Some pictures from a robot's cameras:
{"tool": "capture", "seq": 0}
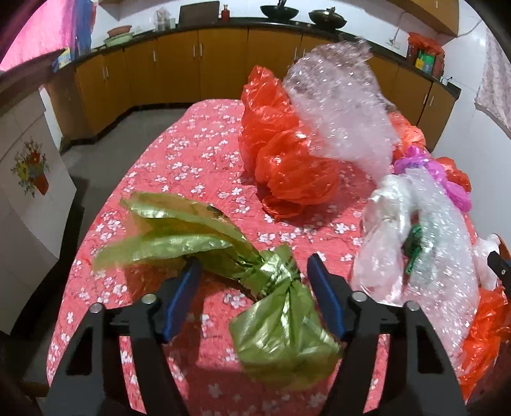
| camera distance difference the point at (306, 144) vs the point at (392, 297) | 38 mm |
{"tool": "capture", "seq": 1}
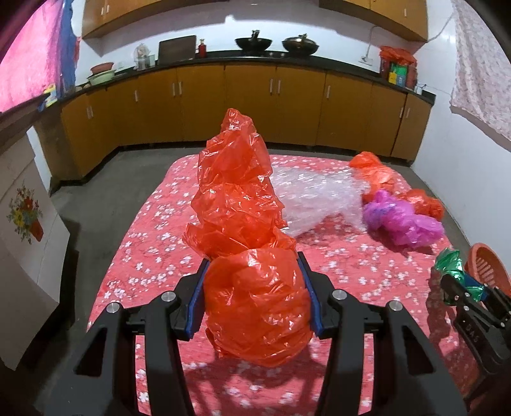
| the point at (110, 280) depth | 179 mm |
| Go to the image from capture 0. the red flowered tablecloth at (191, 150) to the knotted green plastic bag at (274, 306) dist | 200 mm |
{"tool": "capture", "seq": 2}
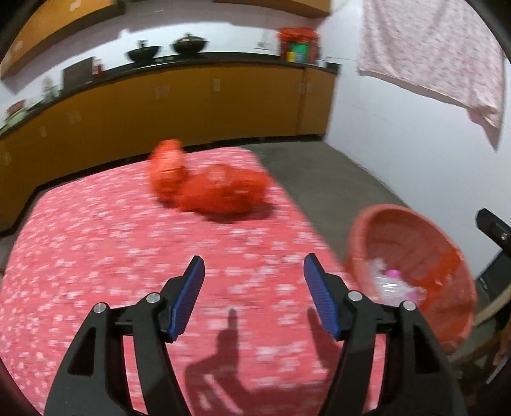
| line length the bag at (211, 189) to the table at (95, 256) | 178 mm |
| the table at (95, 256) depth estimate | 184 mm |
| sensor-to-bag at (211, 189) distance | 227 mm |
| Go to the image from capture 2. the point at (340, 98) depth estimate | 1512 mm |
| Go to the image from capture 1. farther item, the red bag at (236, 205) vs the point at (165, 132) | the point at (165, 132) |
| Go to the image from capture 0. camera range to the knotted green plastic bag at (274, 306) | 91 mm |
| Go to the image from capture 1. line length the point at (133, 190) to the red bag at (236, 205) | 1321 mm |
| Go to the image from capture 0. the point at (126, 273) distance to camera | 119 mm |
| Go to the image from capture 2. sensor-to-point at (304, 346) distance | 137 mm |
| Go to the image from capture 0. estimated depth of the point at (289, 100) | 146 mm |
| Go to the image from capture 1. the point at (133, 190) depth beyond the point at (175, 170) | 772 mm |
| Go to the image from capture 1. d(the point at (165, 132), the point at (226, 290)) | 1721 mm |
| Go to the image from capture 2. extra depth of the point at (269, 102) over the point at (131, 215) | 1211 mm |
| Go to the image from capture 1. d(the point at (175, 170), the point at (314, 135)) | 1388 mm |
